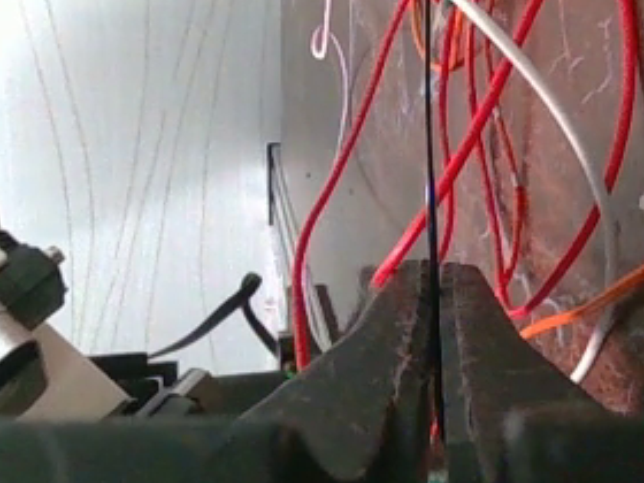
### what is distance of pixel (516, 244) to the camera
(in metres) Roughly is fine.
approximately 0.18 metres

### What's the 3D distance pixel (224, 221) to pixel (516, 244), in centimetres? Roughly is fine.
approximately 60 centimetres

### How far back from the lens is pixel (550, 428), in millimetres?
approximately 35 millimetres

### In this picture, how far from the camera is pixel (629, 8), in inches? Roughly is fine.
approximately 5 inches

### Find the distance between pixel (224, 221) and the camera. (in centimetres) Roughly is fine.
approximately 77 centimetres

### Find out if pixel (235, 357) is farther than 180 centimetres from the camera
nope

